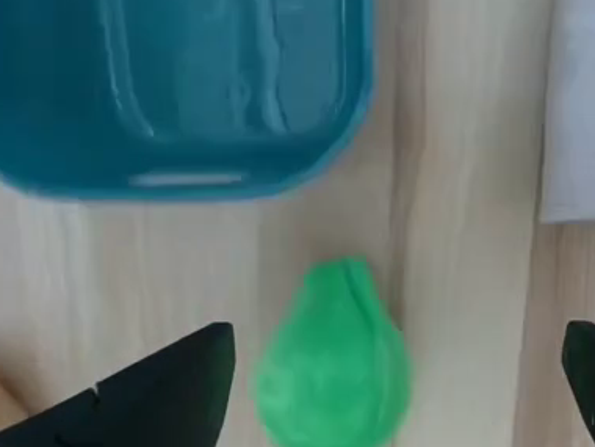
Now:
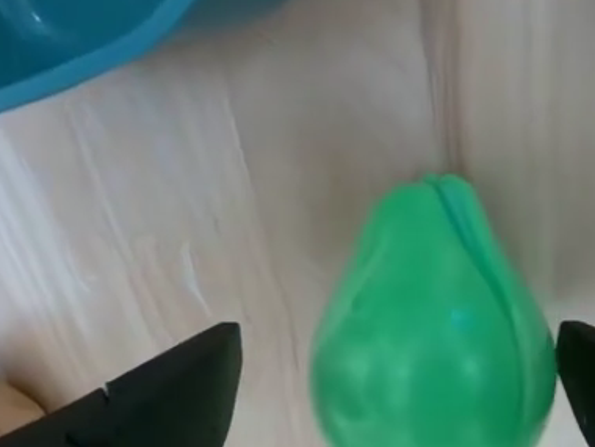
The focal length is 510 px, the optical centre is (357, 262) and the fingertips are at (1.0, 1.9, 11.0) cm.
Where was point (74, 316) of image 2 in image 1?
[78, 326]
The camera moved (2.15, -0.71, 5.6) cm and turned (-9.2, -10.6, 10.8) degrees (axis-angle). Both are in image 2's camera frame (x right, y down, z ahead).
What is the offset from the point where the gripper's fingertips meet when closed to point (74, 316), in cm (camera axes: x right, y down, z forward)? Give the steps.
In image 1: (78, 326)
Lens distortion: small
Corrected for the turn = (78, 326) rotated by (9.2, 10.6, -10.8) degrees = (201, 281)
Shift in x = 201 - 74 = 127 px
Pixels from centre = 201 - 357 = -156 px
Depth = (focal length * move right - pixels from centre * move ahead) / shift = (510 * 2.15 - (-156) * 5.6) / 127 = (1096.5 - (-873.6)) / 127 = 1970.1 / 127 = 15.5 cm
Right of the camera = (x - centre x) * depth / focal length = (74 - 357) * 15.5 / 510 = -8.6 cm
Down from the camera = (y - centre y) * depth / focal length = (316 - 262) * 15.5 / 510 = 1.6 cm
Offset = (right, down, depth) - fingertips = (-8.6, 1.6, 15.5) - (1.0, 1.9, 11.0) = (-9.6, -0.3, 4.5) cm
If I closed now, would that point be between the fingertips? no
